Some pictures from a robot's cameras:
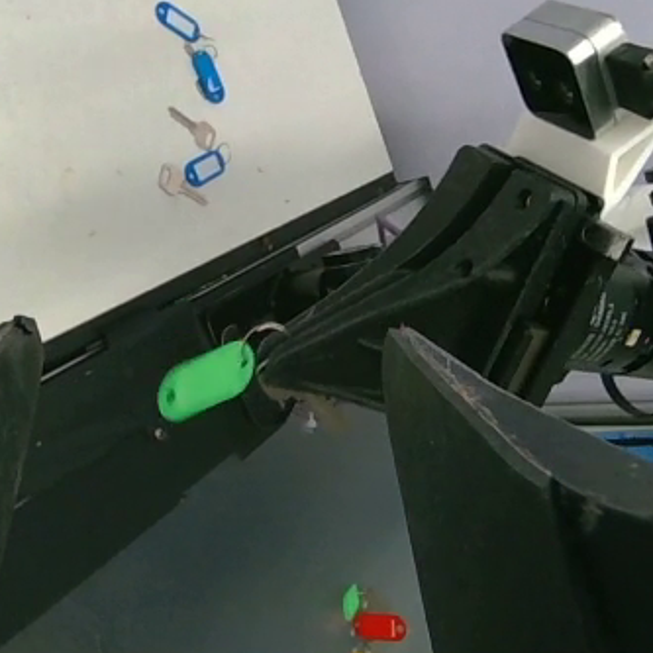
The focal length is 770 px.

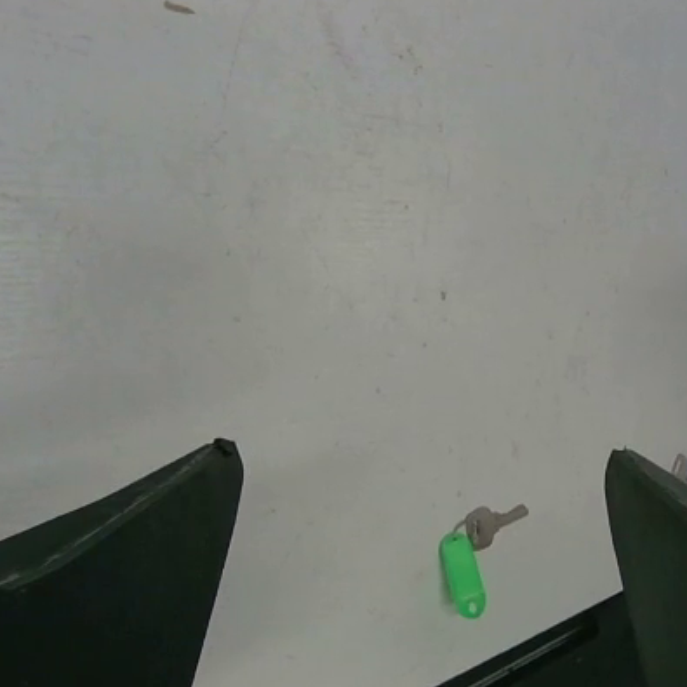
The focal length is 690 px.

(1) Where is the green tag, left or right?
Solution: right
